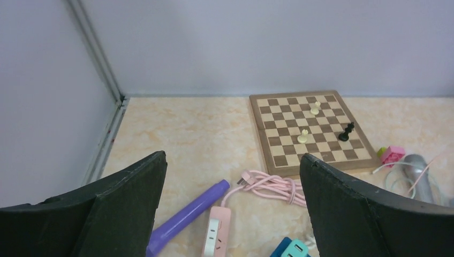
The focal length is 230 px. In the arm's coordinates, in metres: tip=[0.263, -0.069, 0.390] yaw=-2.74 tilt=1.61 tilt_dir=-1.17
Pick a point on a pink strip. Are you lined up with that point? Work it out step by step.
Pink strip: pixel (216, 235)
Where the gripper would land if it went straight down: below the image
Offset right in the image ≈ -0.023 m
Offset up in the image ≈ 0.061 m
Image right, in the arm's axes = (cos(yaw), sin(yaw)) = (cos(-2.74), sin(-2.74)) = (-0.920, -0.391)
Image up, in the arm's axes = (-sin(yaw), cos(yaw)) = (0.391, -0.920)
Move = offset right × image right + offset up × image up = -0.023 × (-0.920, -0.391) + 0.061 × (0.391, -0.920) = (0.045, -0.047) m
Target = tip + move = (0.263, -0.069) + (0.045, -0.047) = (0.308, -0.116) m
Distance to move = √(0.045² + (-0.047)²) = 0.065 m
Lined up (within 0.02 m)? 0.065 ≥ 0.02, so no
